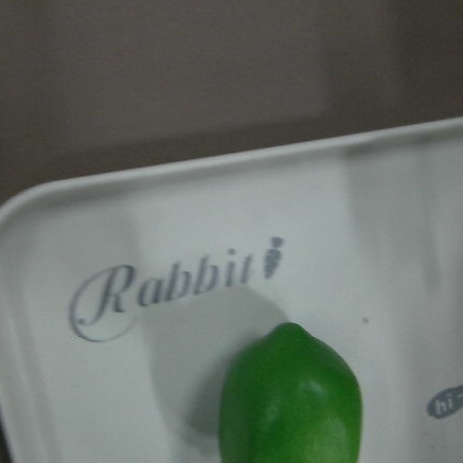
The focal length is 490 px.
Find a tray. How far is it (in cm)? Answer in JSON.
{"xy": [118, 287], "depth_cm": 18.2}
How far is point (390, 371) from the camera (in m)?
0.231
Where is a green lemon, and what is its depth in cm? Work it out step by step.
Location: (290, 396)
Edge pixels: (223, 393), (359, 393)
Span in pixels = 359 − 223 = 136 px
Real span ≈ 4.8 cm
Distance from the camera = focal length × real span / span in pixels = 490 × 4.8 / 136 = 17.3 cm
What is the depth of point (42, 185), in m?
0.157
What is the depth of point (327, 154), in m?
0.197
